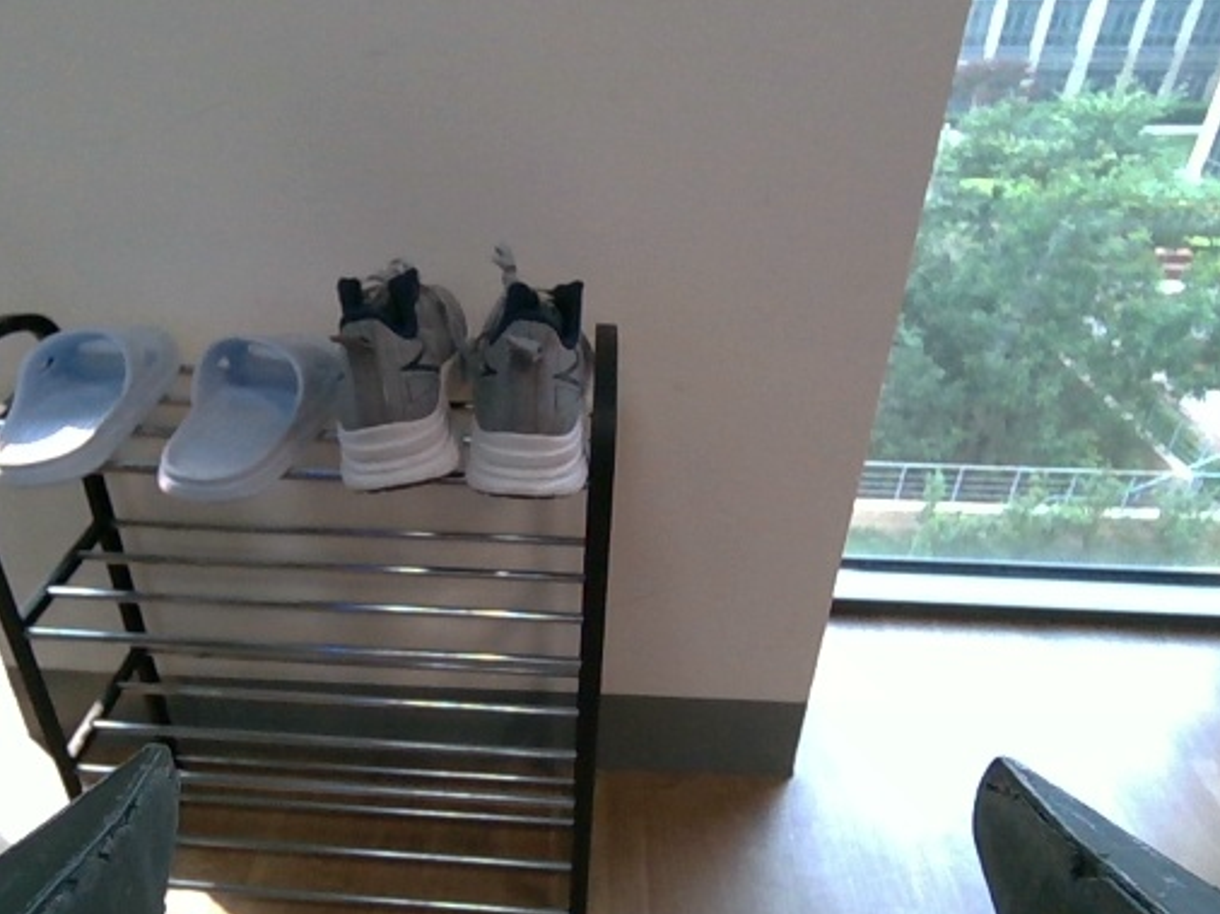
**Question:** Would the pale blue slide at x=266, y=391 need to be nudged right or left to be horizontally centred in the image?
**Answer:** right

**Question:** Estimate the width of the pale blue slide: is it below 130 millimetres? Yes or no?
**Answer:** yes

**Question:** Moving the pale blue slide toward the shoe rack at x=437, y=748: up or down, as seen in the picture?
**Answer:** down

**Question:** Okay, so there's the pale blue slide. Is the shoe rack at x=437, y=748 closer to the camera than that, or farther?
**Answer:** farther

